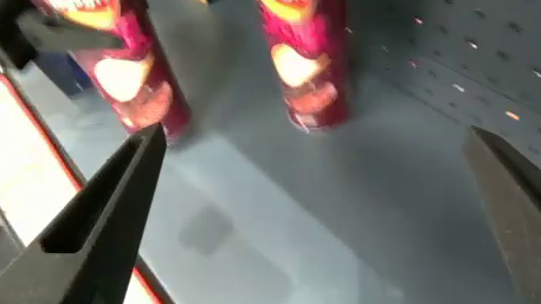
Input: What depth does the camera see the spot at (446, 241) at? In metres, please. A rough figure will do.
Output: It's 0.30 m away.
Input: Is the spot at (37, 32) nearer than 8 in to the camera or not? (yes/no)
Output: No.
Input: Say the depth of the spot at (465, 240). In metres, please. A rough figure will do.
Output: Approximately 0.30 m.
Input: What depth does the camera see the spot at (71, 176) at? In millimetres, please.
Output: Estimated at 412 mm.
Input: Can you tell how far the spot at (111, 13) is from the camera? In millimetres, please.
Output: Depth: 271 mm.
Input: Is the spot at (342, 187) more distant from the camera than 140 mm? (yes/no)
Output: Yes.
